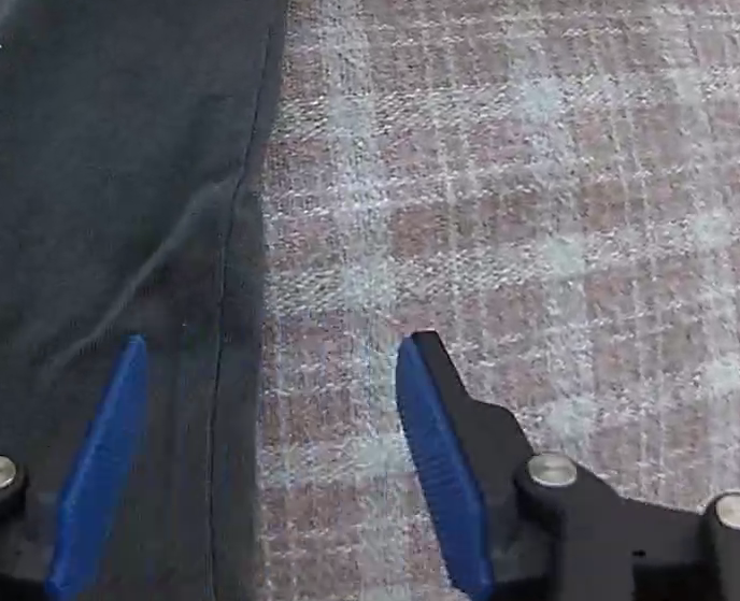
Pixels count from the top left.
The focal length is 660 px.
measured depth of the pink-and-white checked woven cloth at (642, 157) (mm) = 150
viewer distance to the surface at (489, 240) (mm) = 144
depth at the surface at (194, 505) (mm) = 131
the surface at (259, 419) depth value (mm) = 135
